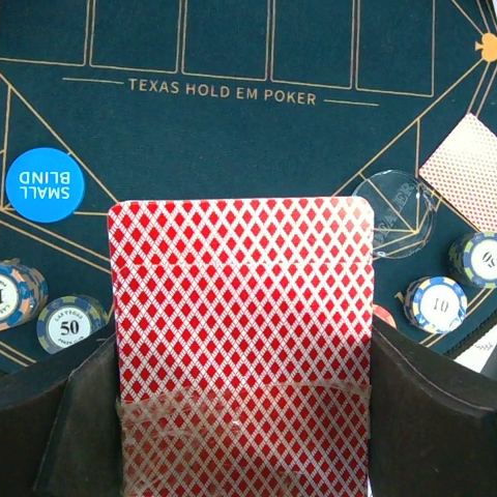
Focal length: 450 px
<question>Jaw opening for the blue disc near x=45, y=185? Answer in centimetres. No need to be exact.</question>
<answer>Around 5 cm.</answer>
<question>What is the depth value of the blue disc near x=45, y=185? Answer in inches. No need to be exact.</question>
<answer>Around 12 in.</answer>
